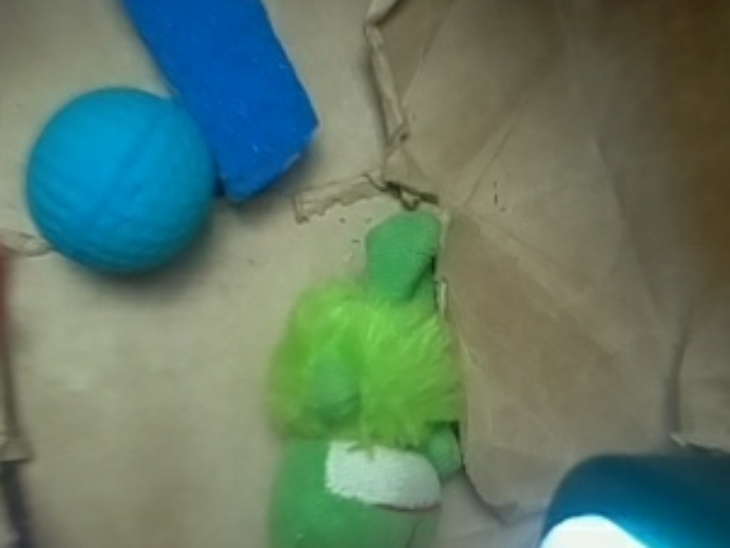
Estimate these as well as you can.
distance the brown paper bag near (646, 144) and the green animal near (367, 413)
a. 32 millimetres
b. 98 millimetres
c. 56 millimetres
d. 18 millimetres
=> b
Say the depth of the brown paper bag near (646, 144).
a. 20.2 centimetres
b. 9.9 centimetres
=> a
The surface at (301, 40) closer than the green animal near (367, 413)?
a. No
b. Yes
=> a
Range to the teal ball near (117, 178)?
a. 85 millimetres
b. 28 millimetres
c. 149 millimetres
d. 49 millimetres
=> c
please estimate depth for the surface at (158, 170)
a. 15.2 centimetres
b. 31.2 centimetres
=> a
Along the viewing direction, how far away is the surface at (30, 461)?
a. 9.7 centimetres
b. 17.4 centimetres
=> b
